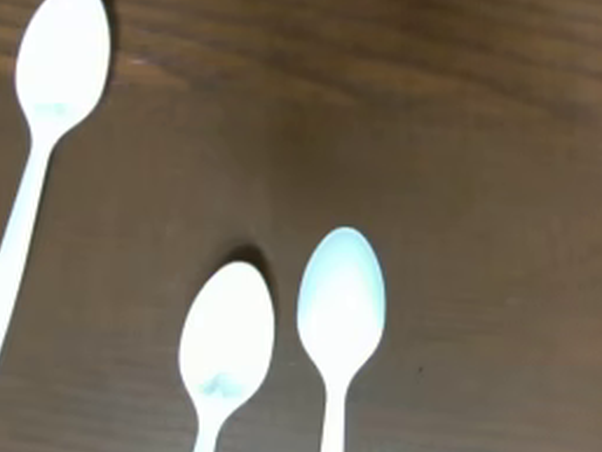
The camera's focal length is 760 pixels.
Q1. how far away is the spot at pixel (282, 368) from the camera in this shot
Roughly is fine.
A1. approx. 326 mm

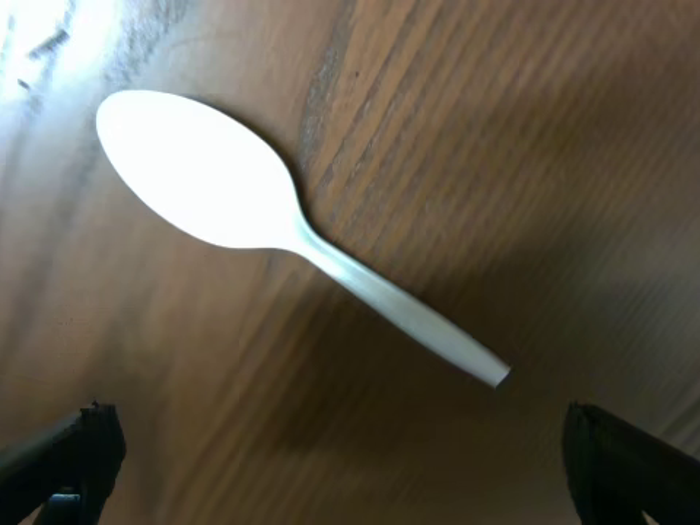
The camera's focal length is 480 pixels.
Q2. how far away is the spot at pixel (425, 156) from the camera in this shot
Roughly is fine.
A2. approx. 159 mm

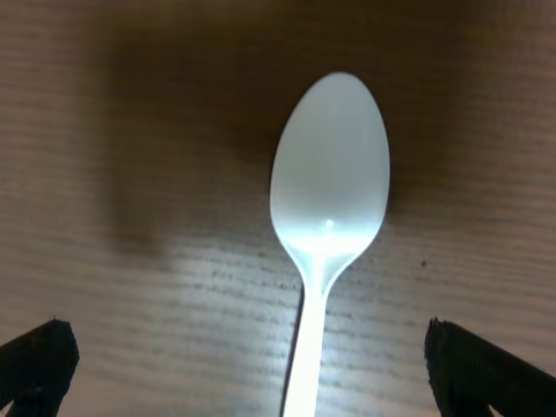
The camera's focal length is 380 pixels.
Q3. how far away is the spot at pixel (42, 35) from the camera in this shot
Roughly is fine.
A3. approx. 110 mm

